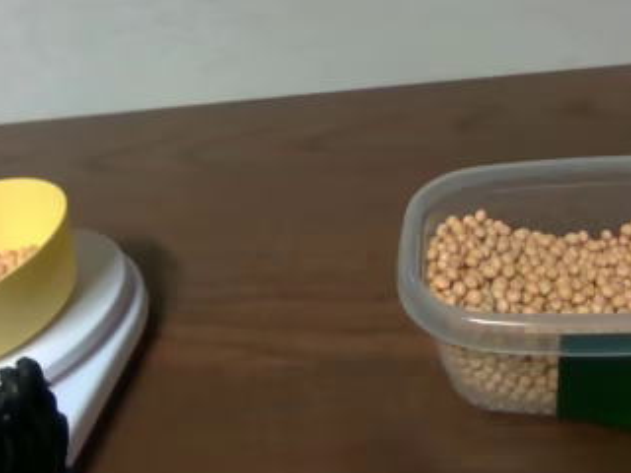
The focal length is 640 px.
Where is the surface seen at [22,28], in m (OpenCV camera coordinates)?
(-0.285, -0.204, 0.630)

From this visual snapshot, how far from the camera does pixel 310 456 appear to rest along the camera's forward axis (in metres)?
0.29

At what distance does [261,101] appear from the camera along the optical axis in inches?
24.89

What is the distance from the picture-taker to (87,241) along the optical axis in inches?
15.75

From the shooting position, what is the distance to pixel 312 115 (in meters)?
0.58

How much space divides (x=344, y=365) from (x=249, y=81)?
0.38 m

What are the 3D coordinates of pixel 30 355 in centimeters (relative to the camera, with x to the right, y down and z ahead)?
(-13.8, 5.7, 32.6)

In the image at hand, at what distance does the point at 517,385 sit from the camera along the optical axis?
0.880 feet

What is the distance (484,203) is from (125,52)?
1.455ft

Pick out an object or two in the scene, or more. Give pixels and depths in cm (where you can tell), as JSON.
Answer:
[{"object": "green label", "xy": [618, 385], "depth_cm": 25.0}, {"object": "clear plastic tub", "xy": [610, 280]}]

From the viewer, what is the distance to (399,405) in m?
0.30

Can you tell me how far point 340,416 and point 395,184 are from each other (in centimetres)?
20.5

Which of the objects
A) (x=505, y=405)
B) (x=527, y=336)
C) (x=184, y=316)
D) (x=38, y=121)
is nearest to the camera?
(x=527, y=336)

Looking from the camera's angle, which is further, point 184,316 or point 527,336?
point 184,316

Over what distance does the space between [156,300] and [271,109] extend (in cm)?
27.0

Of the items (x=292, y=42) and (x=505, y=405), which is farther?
(x=292, y=42)

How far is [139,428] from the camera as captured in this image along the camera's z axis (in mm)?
325

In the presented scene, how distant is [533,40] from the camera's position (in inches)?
22.04
